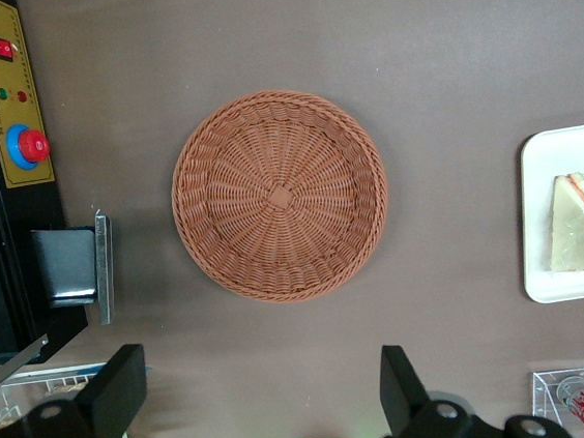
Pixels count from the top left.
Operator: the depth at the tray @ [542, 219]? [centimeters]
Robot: It's 59.5 cm away.
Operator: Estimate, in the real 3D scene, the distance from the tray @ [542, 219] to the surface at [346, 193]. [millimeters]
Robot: Approximately 299 mm.
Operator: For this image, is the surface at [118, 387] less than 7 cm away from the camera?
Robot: no
